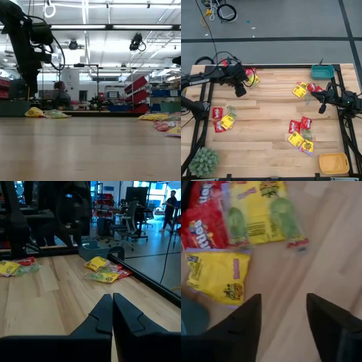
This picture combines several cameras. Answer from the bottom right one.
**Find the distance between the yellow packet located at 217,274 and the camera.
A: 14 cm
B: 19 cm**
B

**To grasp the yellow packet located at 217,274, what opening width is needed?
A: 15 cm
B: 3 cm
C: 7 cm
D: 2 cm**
C

